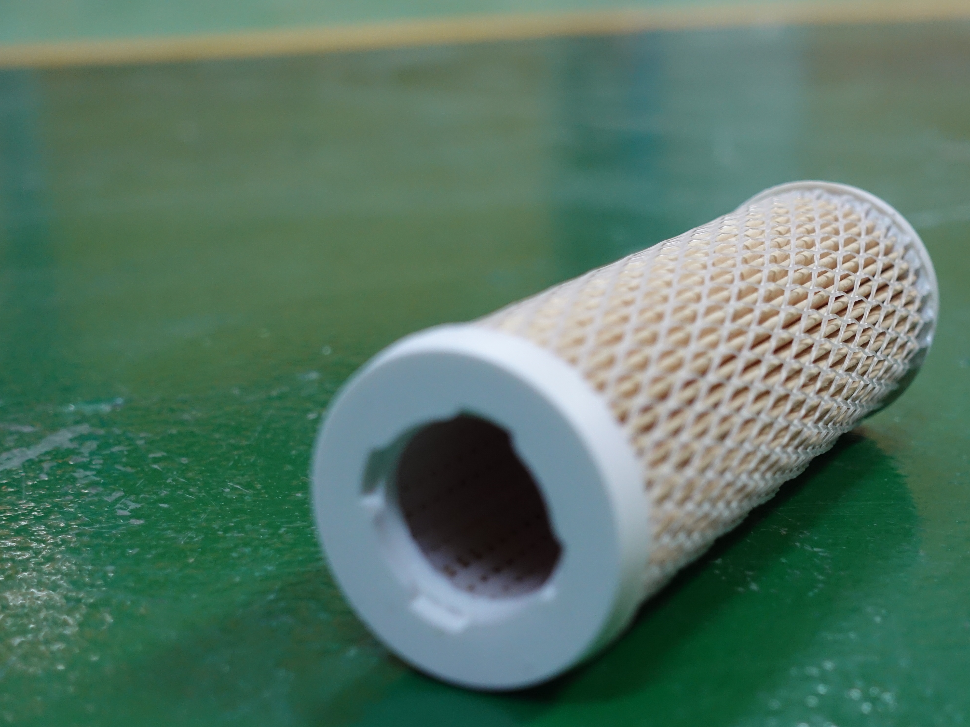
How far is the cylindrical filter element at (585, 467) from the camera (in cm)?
41.2
